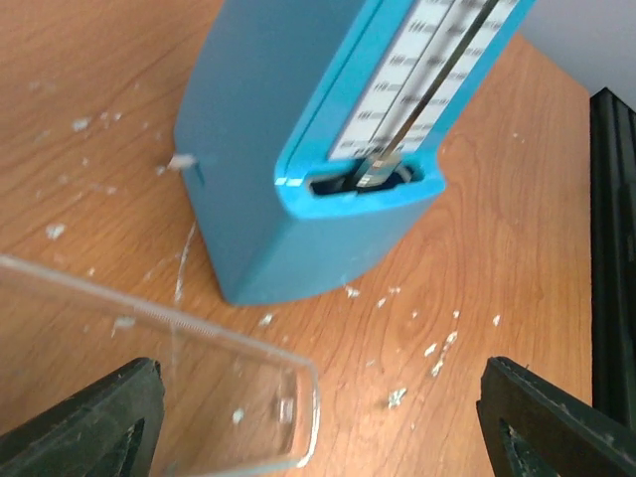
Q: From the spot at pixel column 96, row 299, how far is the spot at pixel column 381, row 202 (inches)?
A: Close to 4 inches.
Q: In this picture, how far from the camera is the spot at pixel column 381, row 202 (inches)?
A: I'd say 6 inches.
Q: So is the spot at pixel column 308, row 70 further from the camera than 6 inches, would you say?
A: nope
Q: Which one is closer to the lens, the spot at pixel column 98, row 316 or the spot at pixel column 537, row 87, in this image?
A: It's the spot at pixel column 98, row 316.
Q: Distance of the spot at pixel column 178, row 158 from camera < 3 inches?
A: nope
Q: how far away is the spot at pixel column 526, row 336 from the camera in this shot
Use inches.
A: 9 inches, roughly.
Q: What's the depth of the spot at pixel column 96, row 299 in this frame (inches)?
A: Maybe 6 inches.
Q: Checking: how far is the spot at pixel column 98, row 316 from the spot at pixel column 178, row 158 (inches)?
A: About 3 inches.
